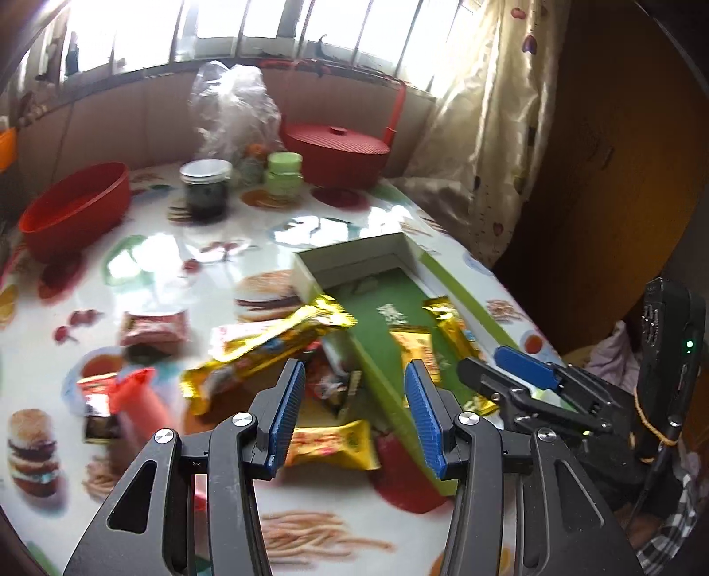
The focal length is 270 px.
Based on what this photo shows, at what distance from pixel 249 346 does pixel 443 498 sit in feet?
0.61

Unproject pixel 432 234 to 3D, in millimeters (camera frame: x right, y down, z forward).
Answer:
(127, -101, 413)

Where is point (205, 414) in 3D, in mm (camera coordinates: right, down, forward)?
(-105, 84, 163)

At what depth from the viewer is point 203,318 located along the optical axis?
217 millimetres

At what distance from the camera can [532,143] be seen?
532 mm

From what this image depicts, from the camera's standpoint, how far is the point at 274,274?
0.905 ft

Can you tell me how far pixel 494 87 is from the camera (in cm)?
49.1

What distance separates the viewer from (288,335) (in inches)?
7.24

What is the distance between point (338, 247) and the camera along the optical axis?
0.28 meters

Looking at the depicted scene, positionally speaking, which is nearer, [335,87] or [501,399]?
[501,399]

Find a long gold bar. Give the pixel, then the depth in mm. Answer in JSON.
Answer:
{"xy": [270, 346], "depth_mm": 179}

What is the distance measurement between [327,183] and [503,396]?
1.400 ft

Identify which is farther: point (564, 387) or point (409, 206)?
point (409, 206)

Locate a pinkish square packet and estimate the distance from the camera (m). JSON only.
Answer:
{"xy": [153, 330], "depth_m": 0.177}

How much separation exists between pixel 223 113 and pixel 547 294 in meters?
1.09

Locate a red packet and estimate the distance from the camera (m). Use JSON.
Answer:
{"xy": [133, 397], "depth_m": 0.123}

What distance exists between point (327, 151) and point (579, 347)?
3.443 ft

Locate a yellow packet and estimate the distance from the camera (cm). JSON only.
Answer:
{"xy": [330, 445], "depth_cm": 15.7}

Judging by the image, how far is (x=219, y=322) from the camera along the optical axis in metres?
0.22

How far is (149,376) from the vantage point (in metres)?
0.14

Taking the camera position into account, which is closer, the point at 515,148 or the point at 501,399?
the point at 501,399
